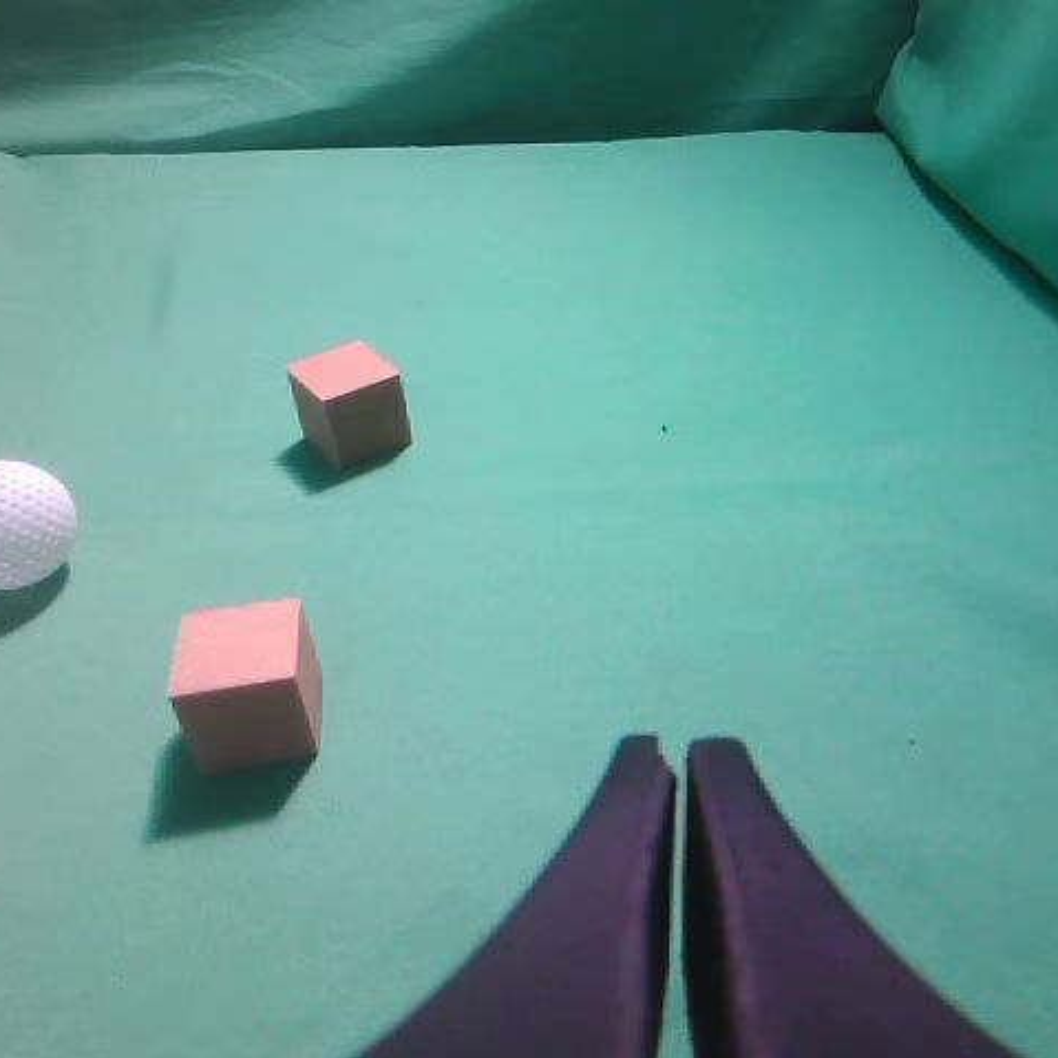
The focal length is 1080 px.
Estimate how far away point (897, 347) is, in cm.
46.9
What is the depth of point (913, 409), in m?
0.43
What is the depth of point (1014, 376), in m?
0.45
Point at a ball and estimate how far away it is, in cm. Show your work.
Position in the image: (14, 524)
Edge pixels: (24, 462), (24, 588)
Span in the image = 588 - 462 = 126 px
Actual span ~ 3.9 cm
Distance = focal length * actual span / span in the image = 1080 * 3.9 / 126 = 33.4 cm
